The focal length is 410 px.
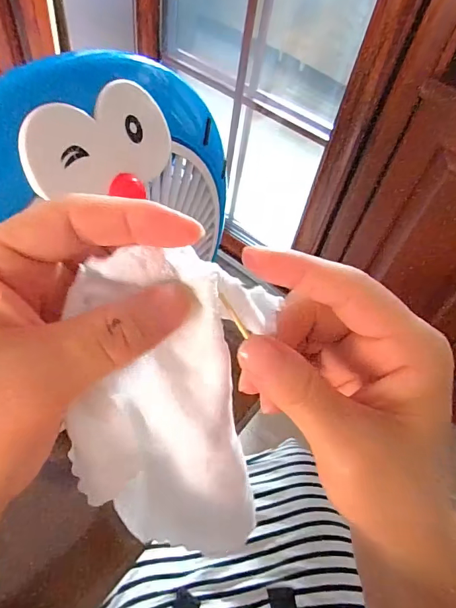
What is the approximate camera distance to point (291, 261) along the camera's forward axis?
159 mm

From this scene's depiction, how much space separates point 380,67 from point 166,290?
0.869 m

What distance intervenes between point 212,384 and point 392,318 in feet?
0.252

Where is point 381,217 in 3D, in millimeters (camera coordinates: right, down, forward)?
(345, -195, 925)

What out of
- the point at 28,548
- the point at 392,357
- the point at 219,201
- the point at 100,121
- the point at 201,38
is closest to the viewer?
the point at 392,357

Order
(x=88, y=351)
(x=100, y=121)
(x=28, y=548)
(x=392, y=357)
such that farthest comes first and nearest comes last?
(x=28, y=548), (x=100, y=121), (x=392, y=357), (x=88, y=351)

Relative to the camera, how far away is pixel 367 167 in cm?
91.1

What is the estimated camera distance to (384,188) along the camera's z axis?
89.1cm

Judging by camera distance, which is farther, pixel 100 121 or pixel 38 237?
pixel 100 121

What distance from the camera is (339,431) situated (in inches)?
5.80

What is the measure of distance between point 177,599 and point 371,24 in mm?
980

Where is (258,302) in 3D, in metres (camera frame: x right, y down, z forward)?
(0.013, -0.001, 0.177)

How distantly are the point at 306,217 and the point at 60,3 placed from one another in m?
1.384

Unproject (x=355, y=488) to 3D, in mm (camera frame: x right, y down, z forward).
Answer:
(46, 66, 148)

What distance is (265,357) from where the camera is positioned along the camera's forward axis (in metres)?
0.157

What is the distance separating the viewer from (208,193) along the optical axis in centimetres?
30.7

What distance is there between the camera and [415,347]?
155mm

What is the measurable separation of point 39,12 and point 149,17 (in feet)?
2.460

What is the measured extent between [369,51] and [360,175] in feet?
0.807

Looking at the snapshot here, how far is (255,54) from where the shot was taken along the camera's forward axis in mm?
1026

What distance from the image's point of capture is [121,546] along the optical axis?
30.7cm

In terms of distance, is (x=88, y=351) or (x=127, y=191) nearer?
(x=88, y=351)

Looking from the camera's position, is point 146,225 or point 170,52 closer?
point 146,225
